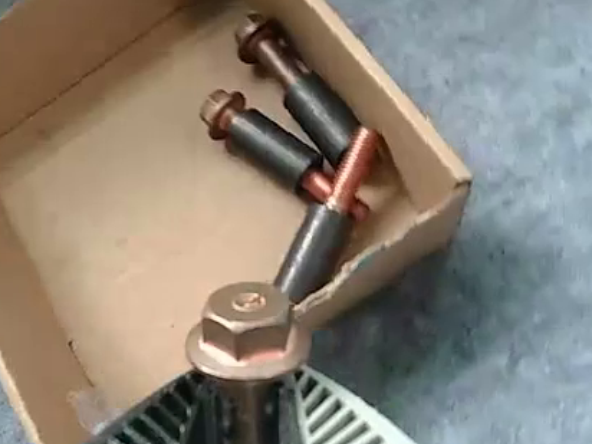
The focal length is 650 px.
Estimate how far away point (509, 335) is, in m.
0.22
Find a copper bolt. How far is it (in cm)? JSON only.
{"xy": [357, 163], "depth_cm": 22.4}
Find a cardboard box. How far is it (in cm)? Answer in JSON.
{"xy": [85, 213], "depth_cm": 26.8}
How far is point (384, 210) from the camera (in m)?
0.24
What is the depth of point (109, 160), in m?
0.27
